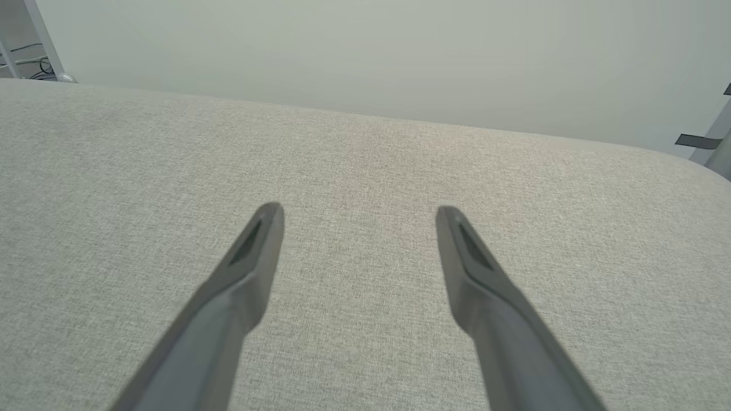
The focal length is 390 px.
Depth-wise, the spot at pixel (729,90) or the spot at pixel (125,64): which comes first?

spot at pixel (729,90)

Which has the larger depth value, the spot at pixel (370,220) or the spot at pixel (458,80)?

spot at pixel (458,80)

How much distance separates the camera from the spot at pixel (10,193)? In centimeters, please.

29

